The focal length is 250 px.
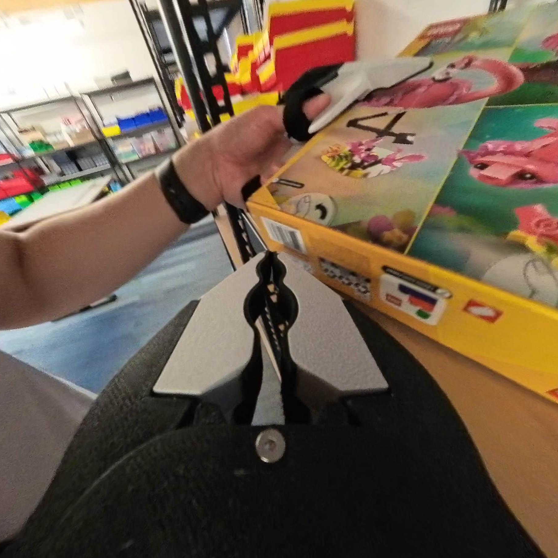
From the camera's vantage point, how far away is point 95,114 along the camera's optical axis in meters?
4.57

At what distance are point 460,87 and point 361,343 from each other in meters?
0.18

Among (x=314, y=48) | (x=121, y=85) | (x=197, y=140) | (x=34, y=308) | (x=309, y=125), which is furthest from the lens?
(x=121, y=85)

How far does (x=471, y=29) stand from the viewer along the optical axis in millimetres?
192

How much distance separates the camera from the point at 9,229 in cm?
203.6

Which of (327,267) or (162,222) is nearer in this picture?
(327,267)

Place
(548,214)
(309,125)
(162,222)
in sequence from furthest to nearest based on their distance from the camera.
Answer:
(162,222) → (309,125) → (548,214)

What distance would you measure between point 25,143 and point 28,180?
2.468 feet

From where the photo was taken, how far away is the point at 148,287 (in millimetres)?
2364

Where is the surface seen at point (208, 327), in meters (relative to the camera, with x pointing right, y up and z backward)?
(-0.024, -0.016, -0.083)

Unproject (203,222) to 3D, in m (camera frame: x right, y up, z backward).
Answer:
(-1.051, 0.788, -3.377)

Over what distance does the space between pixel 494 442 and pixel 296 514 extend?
109mm

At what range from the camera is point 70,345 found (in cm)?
193.3

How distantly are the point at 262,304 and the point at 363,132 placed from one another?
135mm

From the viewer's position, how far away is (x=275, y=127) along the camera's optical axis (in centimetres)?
21.0

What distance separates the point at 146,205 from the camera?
23.6 cm

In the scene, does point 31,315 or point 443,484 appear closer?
point 443,484

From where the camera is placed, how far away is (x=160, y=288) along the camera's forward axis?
232.5 centimetres

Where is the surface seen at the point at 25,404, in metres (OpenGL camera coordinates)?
(-0.220, -0.109, -0.212)

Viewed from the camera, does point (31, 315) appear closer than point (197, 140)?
No

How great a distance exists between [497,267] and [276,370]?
4.641 feet

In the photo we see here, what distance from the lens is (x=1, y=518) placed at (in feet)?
0.52

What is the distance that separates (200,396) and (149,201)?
0.23m
